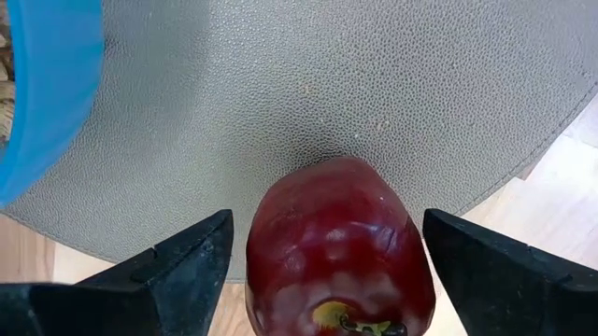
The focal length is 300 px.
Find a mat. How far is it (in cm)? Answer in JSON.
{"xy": [326, 103], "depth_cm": 14.0}
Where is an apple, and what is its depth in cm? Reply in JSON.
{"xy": [338, 245], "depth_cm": 8.2}
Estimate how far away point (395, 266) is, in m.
0.083
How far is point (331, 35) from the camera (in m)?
0.129
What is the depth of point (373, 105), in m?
0.139
